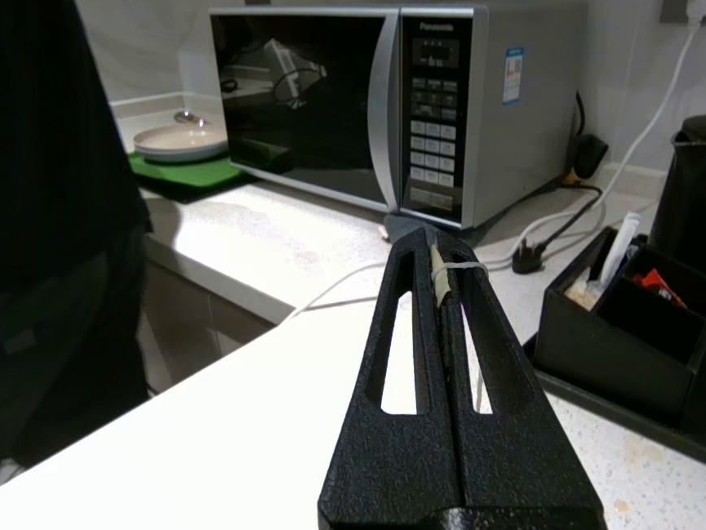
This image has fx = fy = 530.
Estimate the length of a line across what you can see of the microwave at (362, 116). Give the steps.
Real size ≈ 55.8 cm
Opposite edges: (225, 118), (572, 114)
Size in the image = √((572 − 225)² + (118 − 114)²) = 347 px
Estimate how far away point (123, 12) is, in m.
1.322
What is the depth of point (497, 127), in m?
0.655
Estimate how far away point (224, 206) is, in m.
0.836
